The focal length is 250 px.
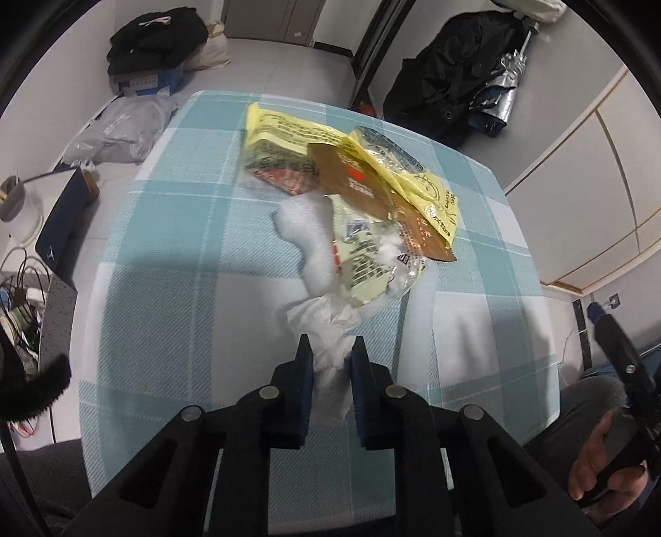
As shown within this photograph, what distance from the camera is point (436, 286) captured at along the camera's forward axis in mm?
180

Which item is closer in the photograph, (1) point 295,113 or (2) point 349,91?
(1) point 295,113

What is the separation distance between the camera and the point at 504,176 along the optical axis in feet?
1.259

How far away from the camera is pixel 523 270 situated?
24.7 centimetres

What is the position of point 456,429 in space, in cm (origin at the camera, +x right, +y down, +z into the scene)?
(3.9, 4.5, 6.1)

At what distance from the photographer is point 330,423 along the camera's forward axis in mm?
123

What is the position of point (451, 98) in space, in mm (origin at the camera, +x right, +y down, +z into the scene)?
(248, -370, 373)

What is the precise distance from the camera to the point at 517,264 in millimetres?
246

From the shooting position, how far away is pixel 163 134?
0.166 m

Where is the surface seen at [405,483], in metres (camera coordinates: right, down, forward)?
(0.017, 0.045, 0.041)

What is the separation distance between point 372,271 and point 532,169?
461 mm

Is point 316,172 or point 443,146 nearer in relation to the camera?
point 316,172

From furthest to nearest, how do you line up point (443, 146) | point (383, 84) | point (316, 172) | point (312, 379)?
point (383, 84), point (443, 146), point (316, 172), point (312, 379)

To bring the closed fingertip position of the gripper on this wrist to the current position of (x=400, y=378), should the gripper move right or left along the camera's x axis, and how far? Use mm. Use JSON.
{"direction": "right", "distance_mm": 45}

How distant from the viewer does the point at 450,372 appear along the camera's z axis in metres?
0.164

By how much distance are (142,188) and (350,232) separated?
0.511 feet

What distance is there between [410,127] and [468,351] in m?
0.505

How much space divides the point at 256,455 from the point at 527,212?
65.1 centimetres

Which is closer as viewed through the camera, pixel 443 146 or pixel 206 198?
pixel 206 198

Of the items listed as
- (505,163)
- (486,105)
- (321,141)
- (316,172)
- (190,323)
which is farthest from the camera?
(505,163)

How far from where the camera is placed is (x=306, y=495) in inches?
4.10

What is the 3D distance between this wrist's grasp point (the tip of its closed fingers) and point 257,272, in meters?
0.061

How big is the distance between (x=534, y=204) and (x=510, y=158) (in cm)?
13.8

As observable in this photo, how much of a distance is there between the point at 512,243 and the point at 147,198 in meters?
0.380

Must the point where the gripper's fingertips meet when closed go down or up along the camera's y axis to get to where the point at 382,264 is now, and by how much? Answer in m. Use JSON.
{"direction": "up", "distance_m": 0.044}

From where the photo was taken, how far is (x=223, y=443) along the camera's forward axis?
0.063 m

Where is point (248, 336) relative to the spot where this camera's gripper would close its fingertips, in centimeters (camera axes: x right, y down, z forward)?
(-4.4, -0.5, 0.2)
